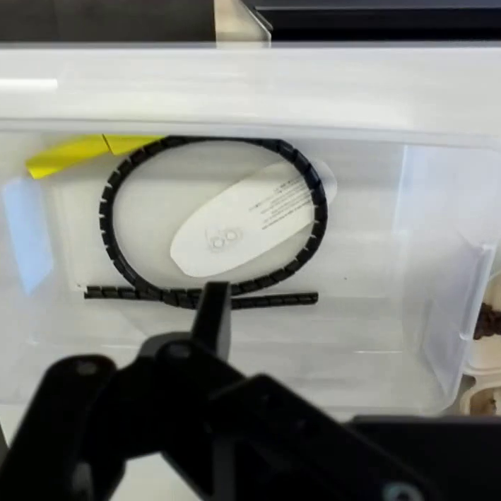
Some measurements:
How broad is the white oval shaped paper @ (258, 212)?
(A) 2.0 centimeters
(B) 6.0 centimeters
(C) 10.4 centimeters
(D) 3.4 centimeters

B

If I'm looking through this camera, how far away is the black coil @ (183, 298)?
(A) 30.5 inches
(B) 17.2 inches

B

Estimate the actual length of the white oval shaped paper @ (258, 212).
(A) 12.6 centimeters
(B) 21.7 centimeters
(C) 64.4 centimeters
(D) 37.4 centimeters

A

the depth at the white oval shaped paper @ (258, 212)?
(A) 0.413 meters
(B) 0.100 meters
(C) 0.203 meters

A

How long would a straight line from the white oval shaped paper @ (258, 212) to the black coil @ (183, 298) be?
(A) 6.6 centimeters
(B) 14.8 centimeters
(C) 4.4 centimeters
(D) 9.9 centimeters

D

